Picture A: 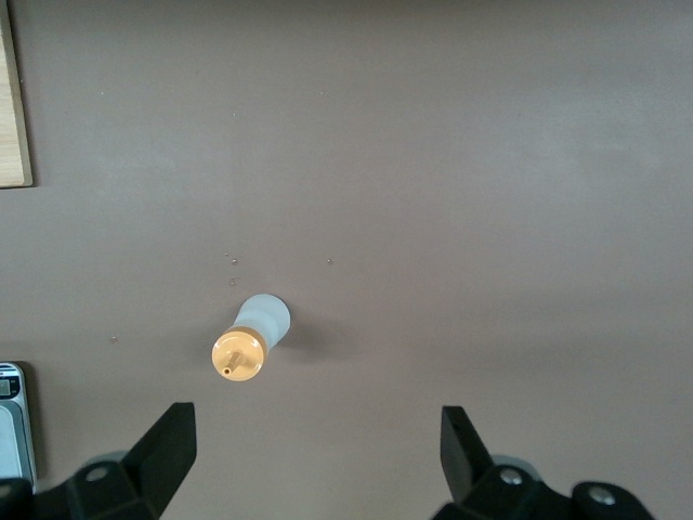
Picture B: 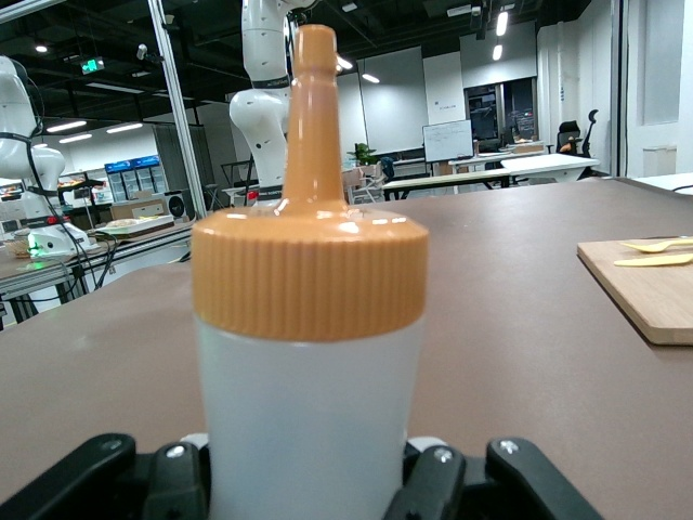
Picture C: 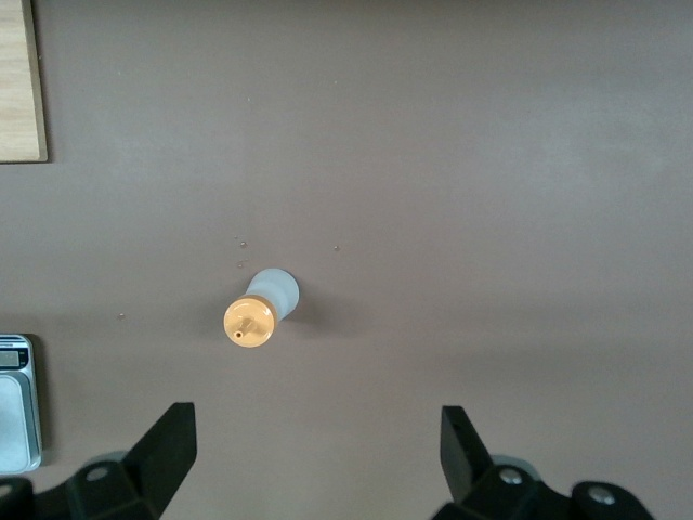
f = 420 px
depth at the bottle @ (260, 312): 43.7cm
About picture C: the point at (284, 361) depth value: 60.7cm
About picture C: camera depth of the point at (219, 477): 63.0cm
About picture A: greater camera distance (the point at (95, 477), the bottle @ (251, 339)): the bottle @ (251, 339)
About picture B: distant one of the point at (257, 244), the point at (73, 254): the point at (73, 254)
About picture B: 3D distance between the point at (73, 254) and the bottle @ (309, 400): 174.5cm
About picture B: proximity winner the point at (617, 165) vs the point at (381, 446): the point at (381, 446)
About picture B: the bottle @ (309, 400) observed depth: 7.9cm
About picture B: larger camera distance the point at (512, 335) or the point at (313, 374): the point at (512, 335)
